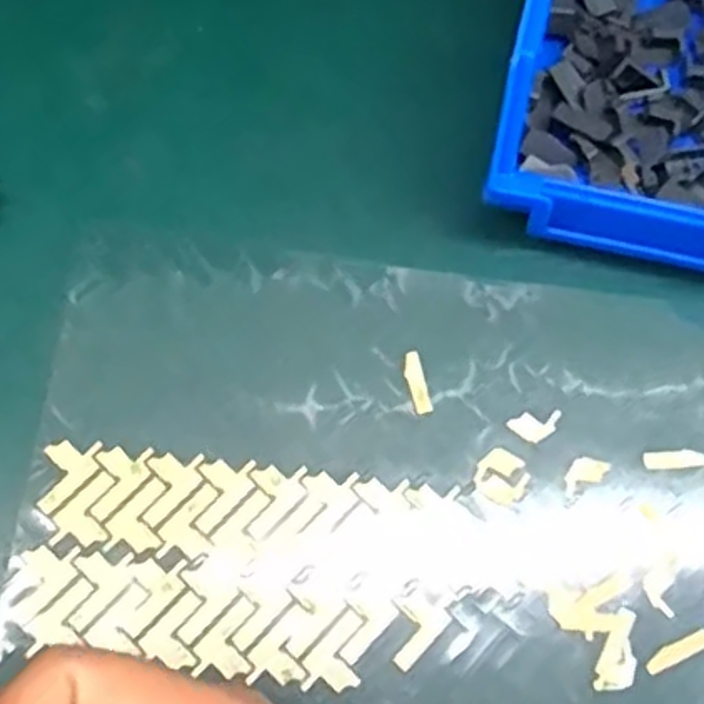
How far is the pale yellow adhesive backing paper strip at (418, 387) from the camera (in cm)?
32.3
